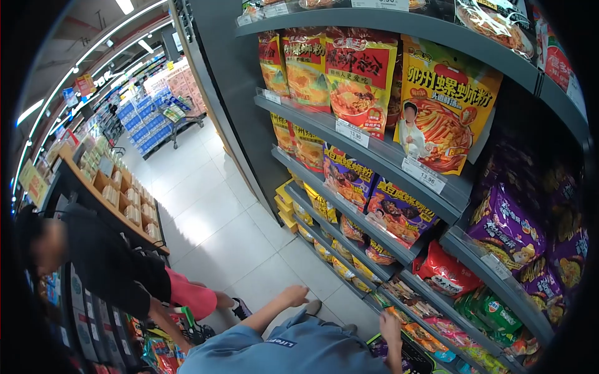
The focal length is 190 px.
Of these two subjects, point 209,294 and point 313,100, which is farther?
point 209,294

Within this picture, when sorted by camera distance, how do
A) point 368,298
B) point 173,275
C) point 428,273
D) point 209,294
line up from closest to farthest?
point 428,273, point 173,275, point 209,294, point 368,298

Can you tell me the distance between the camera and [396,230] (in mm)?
538

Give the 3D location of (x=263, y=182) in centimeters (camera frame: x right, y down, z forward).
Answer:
(-27.7, -0.8, 127.2)

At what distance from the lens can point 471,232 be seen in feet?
0.906

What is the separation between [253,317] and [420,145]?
57.9cm

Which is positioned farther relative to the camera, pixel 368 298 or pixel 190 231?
pixel 190 231

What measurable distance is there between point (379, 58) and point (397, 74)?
6.5 centimetres

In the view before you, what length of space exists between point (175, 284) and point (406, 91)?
3.630ft

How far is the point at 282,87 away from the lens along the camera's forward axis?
59.6cm

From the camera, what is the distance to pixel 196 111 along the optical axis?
3595 millimetres

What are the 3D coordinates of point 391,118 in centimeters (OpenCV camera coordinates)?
(21.0, -15.9, 40.7)

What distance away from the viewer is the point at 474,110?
8.56 inches

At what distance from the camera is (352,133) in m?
0.427

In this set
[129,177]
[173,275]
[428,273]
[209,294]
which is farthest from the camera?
[129,177]

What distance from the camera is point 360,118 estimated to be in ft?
1.344

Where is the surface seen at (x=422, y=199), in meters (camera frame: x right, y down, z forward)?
(0.246, 0.033, 0.343)

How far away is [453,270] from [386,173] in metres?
0.437

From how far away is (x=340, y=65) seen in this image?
0.356 meters

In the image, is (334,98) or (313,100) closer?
(334,98)

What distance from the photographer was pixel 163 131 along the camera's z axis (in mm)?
3268

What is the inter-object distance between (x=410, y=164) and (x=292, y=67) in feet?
1.356

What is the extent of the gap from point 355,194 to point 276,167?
761 mm
